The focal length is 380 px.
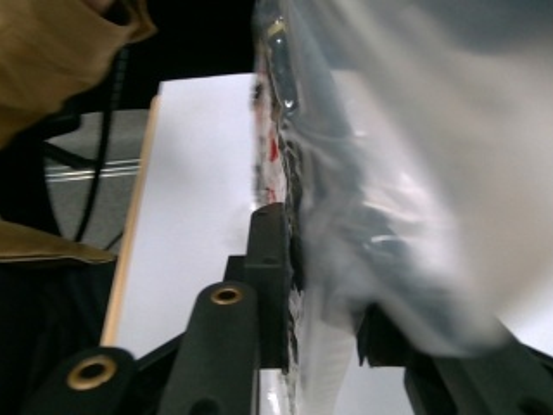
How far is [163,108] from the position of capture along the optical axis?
459mm

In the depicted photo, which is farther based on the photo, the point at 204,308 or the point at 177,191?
the point at 177,191

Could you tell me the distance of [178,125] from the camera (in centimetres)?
43.4

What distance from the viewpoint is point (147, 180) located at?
0.37 metres

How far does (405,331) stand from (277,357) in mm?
25

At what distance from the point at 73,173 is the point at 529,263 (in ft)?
4.66

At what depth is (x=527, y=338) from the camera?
0.25 metres

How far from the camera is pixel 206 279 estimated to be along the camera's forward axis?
29.4 centimetres

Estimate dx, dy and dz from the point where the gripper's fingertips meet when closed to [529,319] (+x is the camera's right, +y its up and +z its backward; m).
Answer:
(0.168, -0.072, -0.148)

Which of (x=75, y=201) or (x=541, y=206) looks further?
(x=75, y=201)

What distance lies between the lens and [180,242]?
0.32 meters

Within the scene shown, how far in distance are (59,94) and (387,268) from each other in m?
0.37

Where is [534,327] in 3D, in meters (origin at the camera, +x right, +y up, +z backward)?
(0.180, -0.084, -0.257)

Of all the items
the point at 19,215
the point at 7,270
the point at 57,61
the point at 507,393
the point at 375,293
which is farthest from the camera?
the point at 19,215

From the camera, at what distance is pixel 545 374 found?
50mm

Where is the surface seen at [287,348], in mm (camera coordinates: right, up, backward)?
(2, -28, -75)

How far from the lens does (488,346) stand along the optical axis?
0.06 m

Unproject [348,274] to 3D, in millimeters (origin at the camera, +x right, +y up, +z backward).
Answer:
(14, -13, -72)

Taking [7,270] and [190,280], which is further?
[7,270]

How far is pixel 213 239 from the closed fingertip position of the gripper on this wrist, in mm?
219

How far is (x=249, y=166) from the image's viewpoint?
37.9 centimetres

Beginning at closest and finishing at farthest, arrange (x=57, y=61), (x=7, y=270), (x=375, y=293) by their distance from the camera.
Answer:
(x=375, y=293), (x=57, y=61), (x=7, y=270)

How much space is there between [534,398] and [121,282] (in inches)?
11.69

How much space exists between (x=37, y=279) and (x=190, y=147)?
208 mm

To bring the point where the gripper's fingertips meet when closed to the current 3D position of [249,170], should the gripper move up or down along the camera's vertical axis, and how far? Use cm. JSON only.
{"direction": "up", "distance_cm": 4.4}

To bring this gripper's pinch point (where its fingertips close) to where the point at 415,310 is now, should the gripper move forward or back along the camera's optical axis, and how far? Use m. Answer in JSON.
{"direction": "back", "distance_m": 0.047}

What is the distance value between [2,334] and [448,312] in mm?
357
